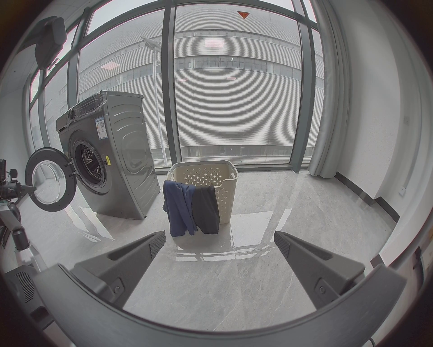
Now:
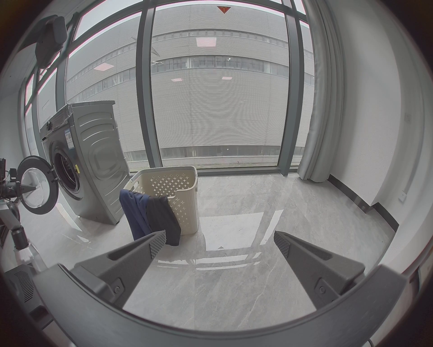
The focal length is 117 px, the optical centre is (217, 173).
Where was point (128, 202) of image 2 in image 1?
[174, 193]
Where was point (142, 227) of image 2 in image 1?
[183, 218]
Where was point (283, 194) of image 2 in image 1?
[298, 188]
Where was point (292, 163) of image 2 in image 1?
[303, 161]
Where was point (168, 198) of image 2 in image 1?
[215, 187]
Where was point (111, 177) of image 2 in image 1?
[140, 171]
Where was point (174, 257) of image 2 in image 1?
[212, 245]
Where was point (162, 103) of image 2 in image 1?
[185, 101]
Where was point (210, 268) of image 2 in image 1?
[248, 252]
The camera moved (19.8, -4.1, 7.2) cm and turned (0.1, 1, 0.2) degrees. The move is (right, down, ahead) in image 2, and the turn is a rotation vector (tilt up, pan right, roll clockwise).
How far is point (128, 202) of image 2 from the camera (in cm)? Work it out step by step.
Same point in image 1: (174, 193)
Lens distortion: too large to triangulate
Estimated depth: about 44.9 cm
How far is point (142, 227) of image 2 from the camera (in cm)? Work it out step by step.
Same point in image 1: (183, 218)
Lens distortion: too large to triangulate
Estimated depth: about 49.6 cm
